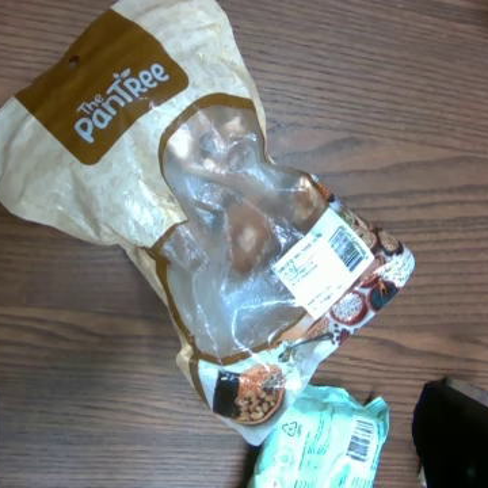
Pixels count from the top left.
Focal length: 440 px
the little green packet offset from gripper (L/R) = right by 2.9 in
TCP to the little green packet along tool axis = 4.3 in
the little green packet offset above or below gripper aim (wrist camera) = down by 5.7 in
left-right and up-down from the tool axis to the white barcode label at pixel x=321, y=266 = right by 2.5 in / down by 1.6 in
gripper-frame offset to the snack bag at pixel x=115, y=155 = left by 1.5 in / up by 0.8 in / forward by 5.0 in
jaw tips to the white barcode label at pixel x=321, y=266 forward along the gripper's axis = 5.3 in
